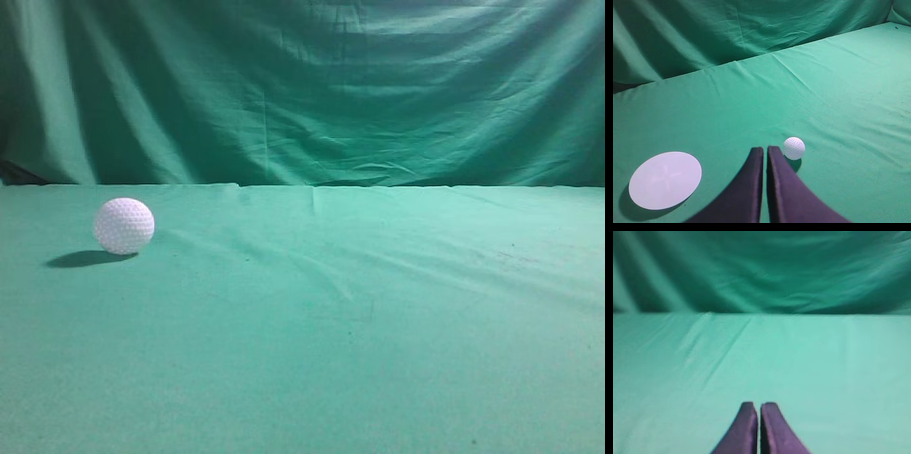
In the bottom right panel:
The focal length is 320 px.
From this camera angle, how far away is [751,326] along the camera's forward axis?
0.701m

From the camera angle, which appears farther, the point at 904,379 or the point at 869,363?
the point at 869,363

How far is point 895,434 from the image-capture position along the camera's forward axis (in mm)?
402

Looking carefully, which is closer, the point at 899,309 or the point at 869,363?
the point at 869,363

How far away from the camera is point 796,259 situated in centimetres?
69.7

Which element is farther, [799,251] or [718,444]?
[799,251]

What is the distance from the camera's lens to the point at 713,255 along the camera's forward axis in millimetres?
763

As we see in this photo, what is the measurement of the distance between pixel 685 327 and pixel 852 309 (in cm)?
38.7

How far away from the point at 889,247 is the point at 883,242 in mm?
15

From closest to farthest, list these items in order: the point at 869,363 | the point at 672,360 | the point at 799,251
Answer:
the point at 869,363 < the point at 672,360 < the point at 799,251

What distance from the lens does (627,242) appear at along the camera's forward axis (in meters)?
0.825

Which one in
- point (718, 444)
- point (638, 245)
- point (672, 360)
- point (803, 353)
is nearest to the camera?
point (718, 444)

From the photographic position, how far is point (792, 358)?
574 mm

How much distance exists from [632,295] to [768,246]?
44.9cm

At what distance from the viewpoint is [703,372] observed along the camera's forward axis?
1.883 ft

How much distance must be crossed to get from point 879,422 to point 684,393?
0.303m

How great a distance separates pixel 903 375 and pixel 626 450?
41.5cm

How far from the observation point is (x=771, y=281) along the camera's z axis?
747 millimetres

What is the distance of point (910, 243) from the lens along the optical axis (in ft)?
2.000

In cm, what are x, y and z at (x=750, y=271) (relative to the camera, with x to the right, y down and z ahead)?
(-2.8, -17.0, 75.2)

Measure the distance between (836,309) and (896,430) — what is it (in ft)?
1.206

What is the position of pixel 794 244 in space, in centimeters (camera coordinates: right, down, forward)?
(7.1, -21.1, 68.1)

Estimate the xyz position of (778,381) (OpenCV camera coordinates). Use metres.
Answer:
(0.026, 0.064, 0.521)
